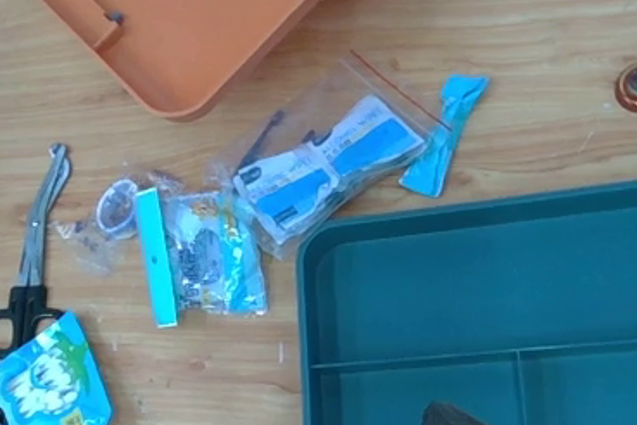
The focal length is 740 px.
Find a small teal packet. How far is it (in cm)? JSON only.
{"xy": [425, 175], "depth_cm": 41.2}
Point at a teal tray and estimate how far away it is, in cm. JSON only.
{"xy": [558, 310], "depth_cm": 37.9}
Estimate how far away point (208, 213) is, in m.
0.425
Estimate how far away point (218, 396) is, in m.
0.430
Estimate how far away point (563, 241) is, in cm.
38.5
